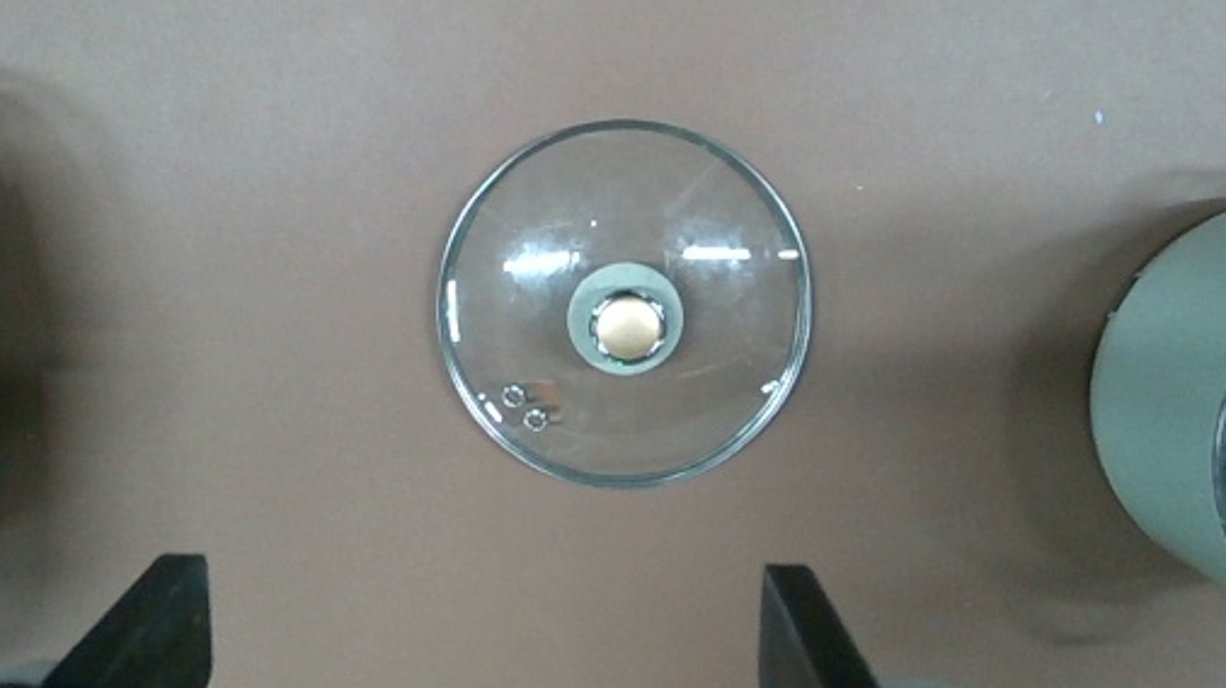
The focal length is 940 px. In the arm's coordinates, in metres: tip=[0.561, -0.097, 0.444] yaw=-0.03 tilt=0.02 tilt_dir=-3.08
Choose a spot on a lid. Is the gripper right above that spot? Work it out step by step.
Lid: at (626, 291)
Going straight down, the gripper lands at: (545, 294)
Error right in the image ≈ 0.050 m
Error up in the image ≈ 0.006 m
Image right, in the arm's axes = (cos(yaw), sin(yaw)) = (cos(-0.03), sin(-0.03)) = (1.000, -0.030)
Image up, in the arm's axes = (-sin(yaw), cos(yaw)) = (0.030, 1.000)
Move = error right · image right + error up · image up = 0.050 · (1.000, -0.030) + 0.006 · (0.030, 1.000) = (0.050, 0.005) m
Target = tip + move = (0.561, -0.097) + (0.050, 0.005) = (0.611, -0.092) m
Distance to move = √(0.050² + 0.005²) = 0.050 m
Lined up (within 0.02 m)? 0.050 ≥ 0.02, so no
